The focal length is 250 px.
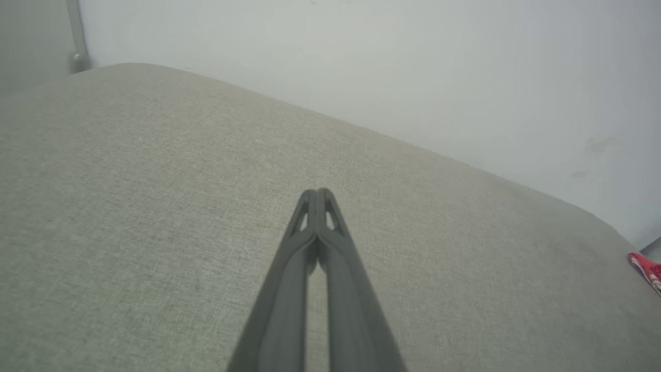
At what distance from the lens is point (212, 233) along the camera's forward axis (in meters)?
0.21

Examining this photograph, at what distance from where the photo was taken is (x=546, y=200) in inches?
19.53

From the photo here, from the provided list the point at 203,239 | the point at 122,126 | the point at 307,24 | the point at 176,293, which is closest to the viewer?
the point at 176,293

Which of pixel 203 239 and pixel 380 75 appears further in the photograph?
pixel 380 75

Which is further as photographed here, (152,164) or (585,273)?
(585,273)

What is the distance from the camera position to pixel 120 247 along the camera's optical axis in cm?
17.8

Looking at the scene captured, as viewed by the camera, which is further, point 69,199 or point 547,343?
point 547,343

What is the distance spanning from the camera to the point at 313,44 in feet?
1.92

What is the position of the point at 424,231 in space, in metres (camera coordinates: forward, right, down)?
(0.288, 0.108, 0.061)

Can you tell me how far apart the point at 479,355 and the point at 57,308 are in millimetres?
309

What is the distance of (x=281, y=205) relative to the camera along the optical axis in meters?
0.25

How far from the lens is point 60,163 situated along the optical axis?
212 mm

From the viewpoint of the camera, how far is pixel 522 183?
74.2cm

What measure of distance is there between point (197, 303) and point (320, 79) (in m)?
0.57

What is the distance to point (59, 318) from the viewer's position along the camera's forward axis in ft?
0.46

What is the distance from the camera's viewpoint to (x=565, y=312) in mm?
264

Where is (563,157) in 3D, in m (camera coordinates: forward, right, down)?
(0.687, 0.657, -0.057)

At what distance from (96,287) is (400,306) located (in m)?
0.23

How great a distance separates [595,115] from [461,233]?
25.42 inches

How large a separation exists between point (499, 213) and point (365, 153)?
0.22 meters

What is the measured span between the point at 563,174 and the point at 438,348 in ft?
2.65

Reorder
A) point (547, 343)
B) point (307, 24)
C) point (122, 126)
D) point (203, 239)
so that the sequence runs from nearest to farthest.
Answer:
point (203, 239) < point (547, 343) < point (122, 126) < point (307, 24)

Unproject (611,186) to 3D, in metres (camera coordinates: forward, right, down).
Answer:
(0.724, 0.858, 0.027)
